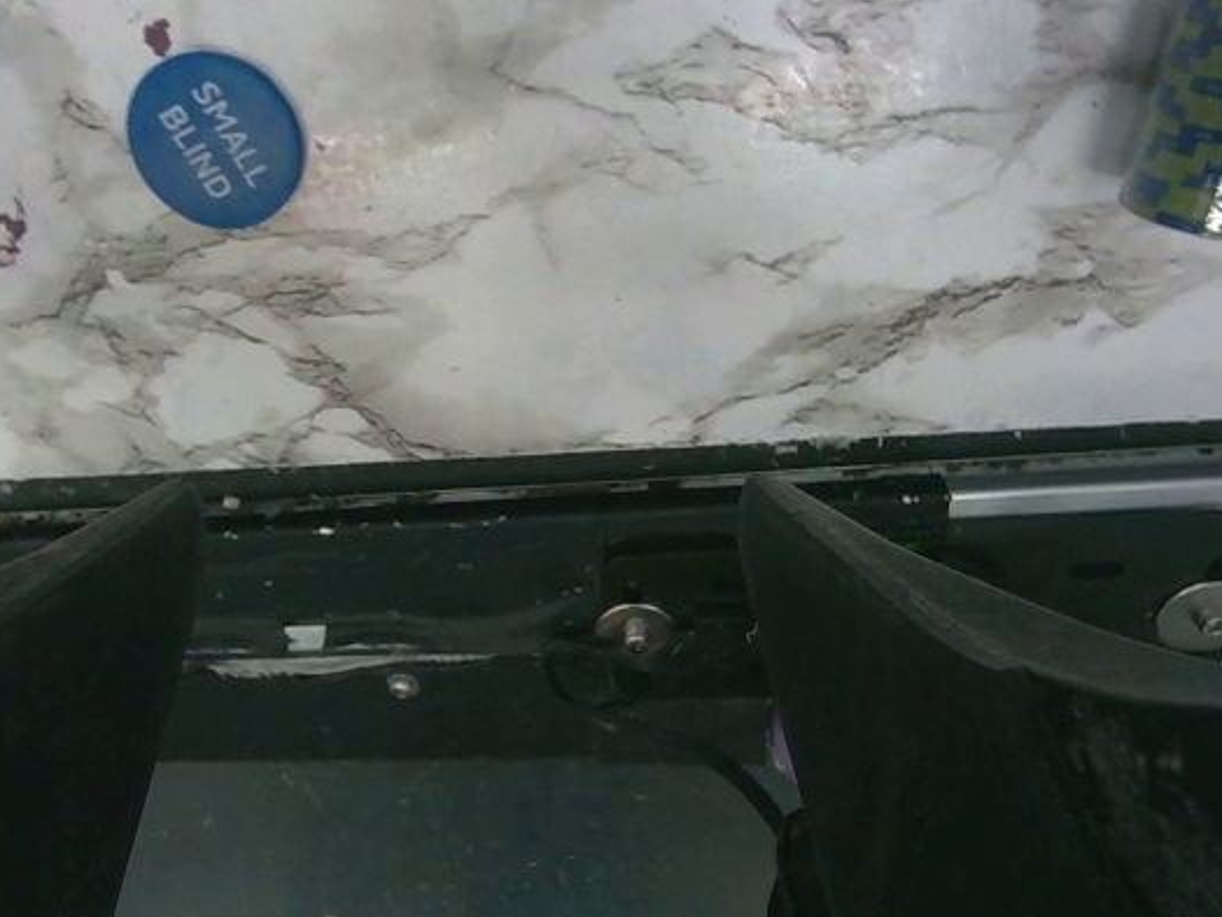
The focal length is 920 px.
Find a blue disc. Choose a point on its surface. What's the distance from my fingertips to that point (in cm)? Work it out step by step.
Where the fingertips would meet: at (470, 500), depth ≈ 14.9 cm
Blue disc: at (215, 138), depth ≈ 24.8 cm
Forward = object depth - fingertip depth = 24.8 - 14.9 = 9.9 cm
Right of the fingertips ≈ -7.3 cm
Down from the fingertips ≈ -8.5 cm
Straight-line distance = √(forward² + right² + down²) = √(9.9² + (-7.3)² + (-8.5)²) = 15.0 cm
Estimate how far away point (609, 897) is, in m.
0.418
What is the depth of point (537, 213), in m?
0.254
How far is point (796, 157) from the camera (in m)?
0.238
